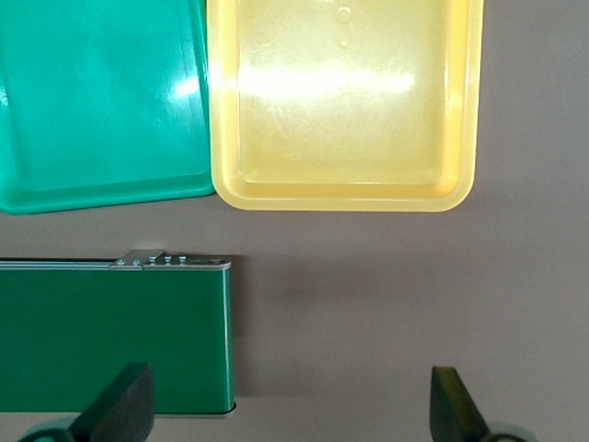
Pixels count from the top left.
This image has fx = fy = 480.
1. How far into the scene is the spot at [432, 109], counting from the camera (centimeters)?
The camera is 48.0 centimeters from the spot at [432, 109].
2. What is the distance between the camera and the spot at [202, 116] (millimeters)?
Somewhere near 500 millimeters.
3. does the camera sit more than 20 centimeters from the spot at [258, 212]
yes
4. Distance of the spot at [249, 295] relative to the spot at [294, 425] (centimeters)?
Roughly 16.7 centimeters.
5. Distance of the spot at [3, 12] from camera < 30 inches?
yes
